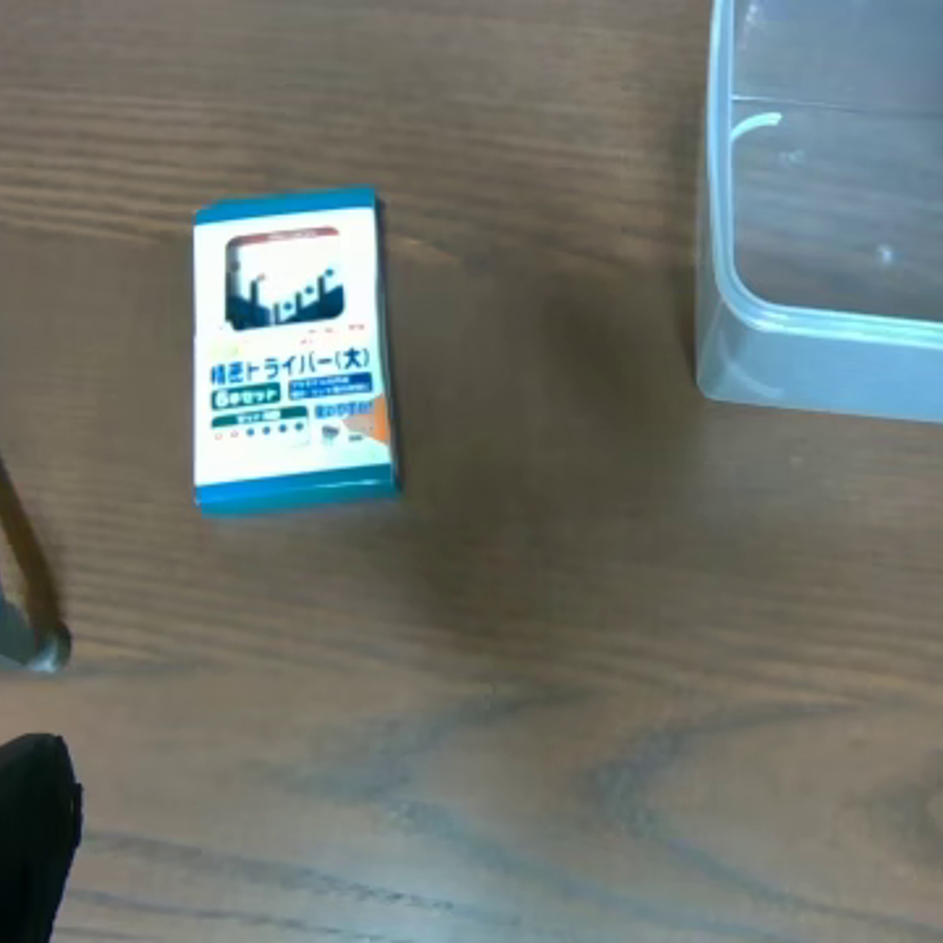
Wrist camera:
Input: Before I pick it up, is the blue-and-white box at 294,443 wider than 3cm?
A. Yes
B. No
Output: A
